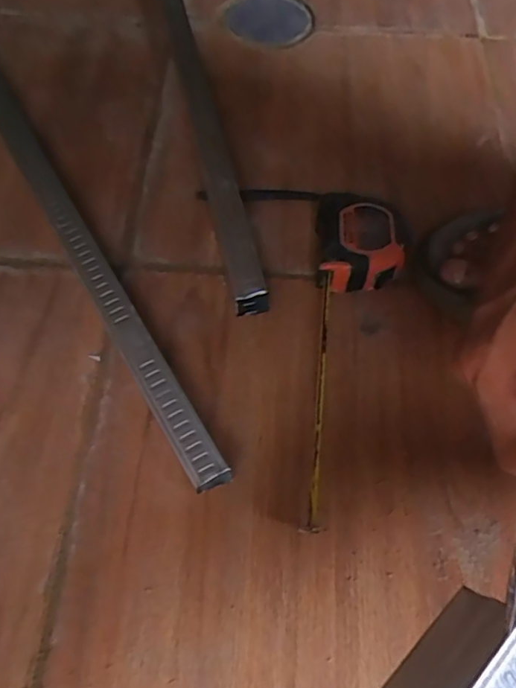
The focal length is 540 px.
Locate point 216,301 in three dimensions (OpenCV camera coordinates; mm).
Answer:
(-38, -38, 494)

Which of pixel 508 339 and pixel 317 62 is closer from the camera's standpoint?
pixel 508 339

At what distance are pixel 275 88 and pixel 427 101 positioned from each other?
0.179 metres

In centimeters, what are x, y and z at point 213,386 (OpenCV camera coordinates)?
(-3.8, 3.7, 45.7)

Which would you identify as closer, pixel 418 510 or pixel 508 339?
pixel 508 339

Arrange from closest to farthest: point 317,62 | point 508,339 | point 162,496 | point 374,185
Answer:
point 508,339 < point 162,496 < point 374,185 < point 317,62

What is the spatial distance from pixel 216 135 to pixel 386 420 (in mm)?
376

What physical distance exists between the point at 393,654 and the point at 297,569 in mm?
86

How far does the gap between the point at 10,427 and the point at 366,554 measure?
0.990ft

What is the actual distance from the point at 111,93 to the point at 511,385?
0.578 metres

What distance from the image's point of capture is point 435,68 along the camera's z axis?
67.9 cm

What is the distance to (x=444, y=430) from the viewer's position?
44.0cm

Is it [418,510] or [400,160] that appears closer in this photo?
[418,510]

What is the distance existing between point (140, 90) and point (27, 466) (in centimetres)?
46.5

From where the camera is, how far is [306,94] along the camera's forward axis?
66.1 cm

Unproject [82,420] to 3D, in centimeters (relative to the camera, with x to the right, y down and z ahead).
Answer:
(-14.5, 6.3, 43.7)

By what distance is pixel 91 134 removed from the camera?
60.3 centimetres

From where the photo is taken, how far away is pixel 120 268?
52.0 centimetres

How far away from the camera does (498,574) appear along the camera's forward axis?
1.275 feet

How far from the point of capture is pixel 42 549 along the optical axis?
386mm

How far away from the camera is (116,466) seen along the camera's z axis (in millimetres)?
418

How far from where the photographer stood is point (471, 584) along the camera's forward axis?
38.5 cm

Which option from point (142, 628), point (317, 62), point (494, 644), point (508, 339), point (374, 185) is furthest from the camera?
point (317, 62)
